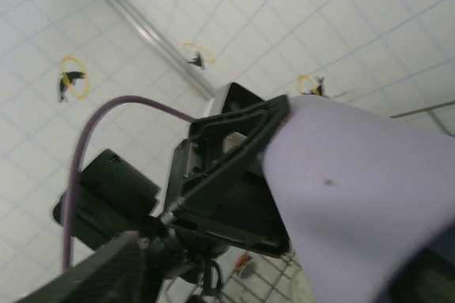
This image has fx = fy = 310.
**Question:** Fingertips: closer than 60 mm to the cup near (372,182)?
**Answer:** yes

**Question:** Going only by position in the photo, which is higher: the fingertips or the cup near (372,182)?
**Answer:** the cup near (372,182)

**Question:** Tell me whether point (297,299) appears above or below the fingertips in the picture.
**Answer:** below

